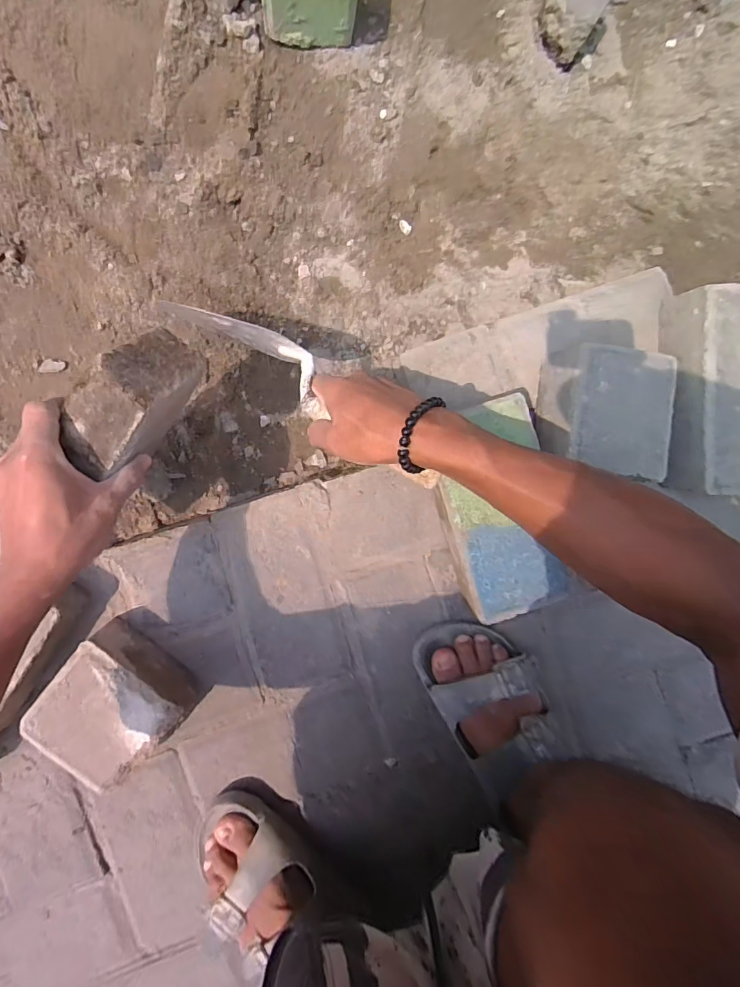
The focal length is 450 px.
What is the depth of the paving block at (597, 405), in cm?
47.8
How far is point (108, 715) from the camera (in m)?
0.41
